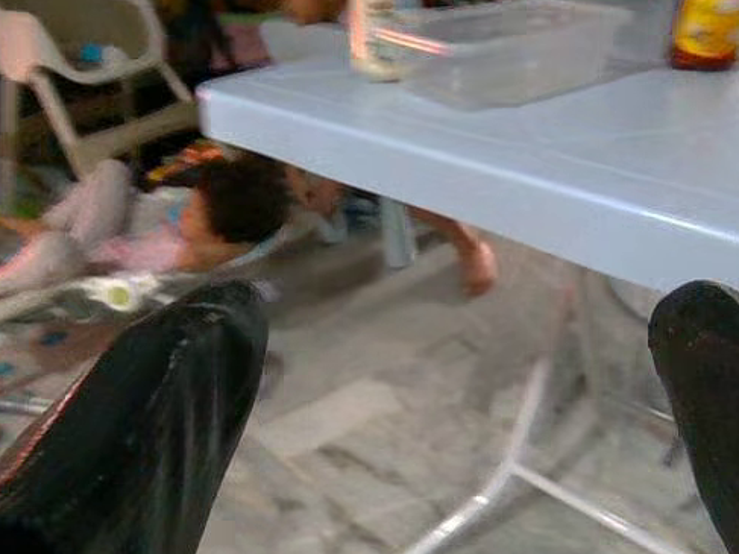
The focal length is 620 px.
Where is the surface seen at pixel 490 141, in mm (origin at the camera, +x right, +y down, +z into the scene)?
(78, -86, 387)

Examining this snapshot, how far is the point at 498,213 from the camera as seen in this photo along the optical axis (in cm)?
36.1

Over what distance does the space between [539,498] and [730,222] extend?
33.22 inches

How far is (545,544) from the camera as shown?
94.5cm

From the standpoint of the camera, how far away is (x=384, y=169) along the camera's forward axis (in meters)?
0.417

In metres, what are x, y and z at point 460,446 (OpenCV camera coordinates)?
(0.168, 0.312, 1.123)

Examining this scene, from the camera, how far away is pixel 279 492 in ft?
3.534

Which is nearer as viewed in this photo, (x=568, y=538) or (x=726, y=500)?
(x=726, y=500)

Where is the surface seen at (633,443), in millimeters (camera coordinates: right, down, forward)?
(482, 305, 1098)

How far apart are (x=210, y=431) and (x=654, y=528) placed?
105.9 cm

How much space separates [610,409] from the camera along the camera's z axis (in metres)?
1.174

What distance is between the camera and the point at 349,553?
0.967 metres

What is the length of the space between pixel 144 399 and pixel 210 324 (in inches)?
0.65

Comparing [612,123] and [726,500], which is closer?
[726,500]

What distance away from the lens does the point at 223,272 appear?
1177 mm

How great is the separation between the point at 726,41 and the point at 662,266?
287 mm

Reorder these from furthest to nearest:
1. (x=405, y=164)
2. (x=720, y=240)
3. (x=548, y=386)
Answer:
(x=548, y=386), (x=405, y=164), (x=720, y=240)

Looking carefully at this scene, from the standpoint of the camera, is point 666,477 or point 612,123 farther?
point 666,477

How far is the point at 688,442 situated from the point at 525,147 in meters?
0.308

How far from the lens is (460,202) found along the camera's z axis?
38.0 cm

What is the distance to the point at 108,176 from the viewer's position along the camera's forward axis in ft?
4.571

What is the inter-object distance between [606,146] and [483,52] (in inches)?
4.14

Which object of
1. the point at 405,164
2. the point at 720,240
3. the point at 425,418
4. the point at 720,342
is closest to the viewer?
the point at 720,342
